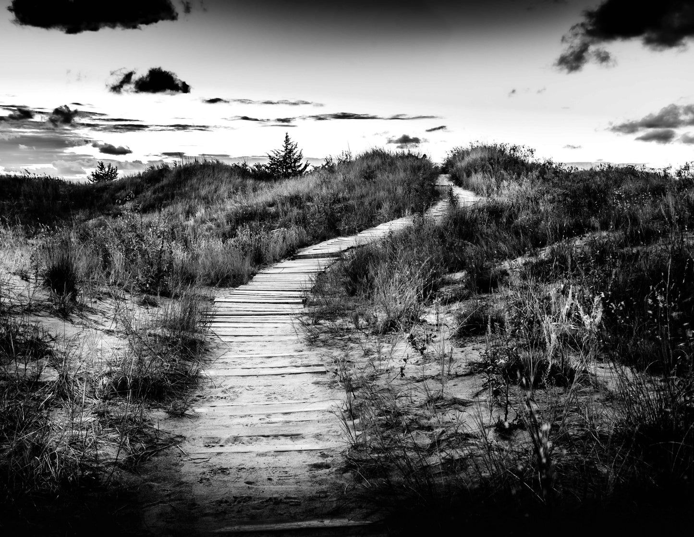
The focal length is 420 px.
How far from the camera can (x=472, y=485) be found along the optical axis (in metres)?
2.20

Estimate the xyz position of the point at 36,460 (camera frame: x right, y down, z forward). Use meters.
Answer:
(-1.73, 1.07, 2.37)

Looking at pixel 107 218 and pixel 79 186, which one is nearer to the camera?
pixel 107 218

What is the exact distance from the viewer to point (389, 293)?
555 cm

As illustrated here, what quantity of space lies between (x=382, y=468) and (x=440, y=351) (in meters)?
2.05

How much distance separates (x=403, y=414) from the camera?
3131mm

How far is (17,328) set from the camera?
395 centimetres

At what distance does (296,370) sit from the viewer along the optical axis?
4.21m

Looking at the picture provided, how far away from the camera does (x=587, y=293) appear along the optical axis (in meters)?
4.39

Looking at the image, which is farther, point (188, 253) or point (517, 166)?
point (517, 166)

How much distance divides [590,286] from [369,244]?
455 centimetres

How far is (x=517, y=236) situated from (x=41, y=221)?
779 inches

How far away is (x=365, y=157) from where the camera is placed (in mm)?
23203

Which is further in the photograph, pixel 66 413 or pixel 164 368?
pixel 164 368

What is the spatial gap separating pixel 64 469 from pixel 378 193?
14.1 meters

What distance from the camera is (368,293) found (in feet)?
20.9

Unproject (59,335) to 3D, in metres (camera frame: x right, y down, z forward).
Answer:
(-2.93, 0.68, 4.31)

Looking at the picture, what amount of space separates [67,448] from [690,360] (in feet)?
12.6

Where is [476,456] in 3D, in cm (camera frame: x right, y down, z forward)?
(76, 110, 247)

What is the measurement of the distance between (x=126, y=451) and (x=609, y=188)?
11.9m

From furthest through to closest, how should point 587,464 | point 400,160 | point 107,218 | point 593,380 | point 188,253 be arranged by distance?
point 400,160 → point 107,218 → point 188,253 → point 593,380 → point 587,464

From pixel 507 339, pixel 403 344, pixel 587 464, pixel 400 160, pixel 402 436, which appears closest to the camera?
pixel 587 464

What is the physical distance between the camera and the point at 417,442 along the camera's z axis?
2.73m
